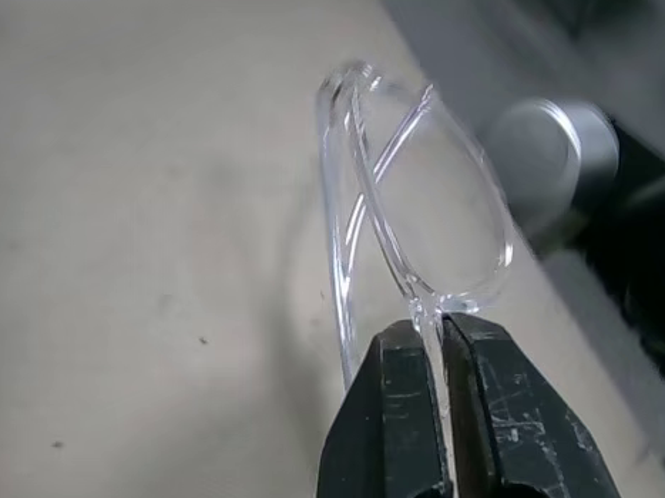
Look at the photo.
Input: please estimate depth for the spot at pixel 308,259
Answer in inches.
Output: 6.2
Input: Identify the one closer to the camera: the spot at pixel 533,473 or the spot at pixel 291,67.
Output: spot at pixel 533,473
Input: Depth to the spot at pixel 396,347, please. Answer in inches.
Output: 3.3
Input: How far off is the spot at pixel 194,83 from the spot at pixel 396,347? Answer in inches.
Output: 5.1
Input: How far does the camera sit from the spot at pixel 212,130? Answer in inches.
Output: 6.8
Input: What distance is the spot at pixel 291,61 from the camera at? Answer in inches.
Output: 7.5
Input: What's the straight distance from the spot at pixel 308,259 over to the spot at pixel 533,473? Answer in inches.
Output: 4.1
